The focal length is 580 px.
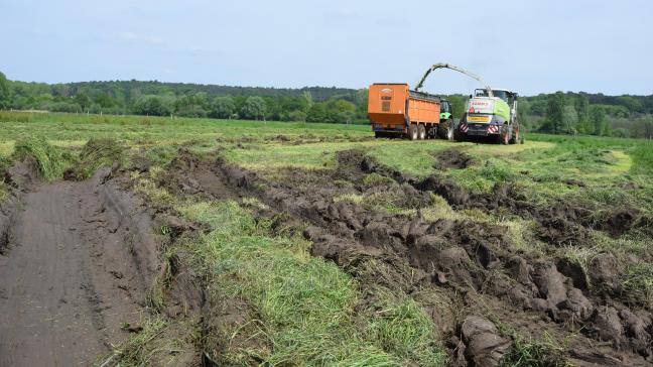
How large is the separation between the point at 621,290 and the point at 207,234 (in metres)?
5.34

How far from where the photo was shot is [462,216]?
10.6 metres

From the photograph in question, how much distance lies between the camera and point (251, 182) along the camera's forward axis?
46.4 feet

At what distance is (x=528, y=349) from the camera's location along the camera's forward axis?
4758mm

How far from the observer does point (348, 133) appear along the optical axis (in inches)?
1622

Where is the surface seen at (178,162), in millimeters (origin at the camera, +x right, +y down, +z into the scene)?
(-4227, -591, 16531)

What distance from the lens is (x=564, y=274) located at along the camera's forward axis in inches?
272

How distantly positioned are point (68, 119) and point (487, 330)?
1809 inches

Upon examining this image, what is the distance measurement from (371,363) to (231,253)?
3274mm

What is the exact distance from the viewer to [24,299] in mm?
6949

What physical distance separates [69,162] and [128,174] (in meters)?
4.34

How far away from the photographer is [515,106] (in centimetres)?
3109

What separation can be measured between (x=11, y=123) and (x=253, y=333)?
3868cm

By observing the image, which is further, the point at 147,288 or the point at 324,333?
the point at 147,288

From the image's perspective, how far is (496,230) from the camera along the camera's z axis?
850 centimetres

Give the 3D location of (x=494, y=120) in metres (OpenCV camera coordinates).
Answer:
(8.13, -3.05, 27.97)

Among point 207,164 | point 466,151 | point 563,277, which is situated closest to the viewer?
point 563,277

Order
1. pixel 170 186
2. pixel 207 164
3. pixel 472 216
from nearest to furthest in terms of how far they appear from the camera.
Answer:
1. pixel 472 216
2. pixel 170 186
3. pixel 207 164

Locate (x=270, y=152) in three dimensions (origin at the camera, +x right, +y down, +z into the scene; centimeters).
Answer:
(-229, -126, 2359)

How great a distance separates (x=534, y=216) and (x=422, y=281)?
5211 millimetres

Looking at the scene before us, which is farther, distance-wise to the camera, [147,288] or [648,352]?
[147,288]

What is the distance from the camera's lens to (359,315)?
17.9ft

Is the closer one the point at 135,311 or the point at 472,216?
the point at 135,311
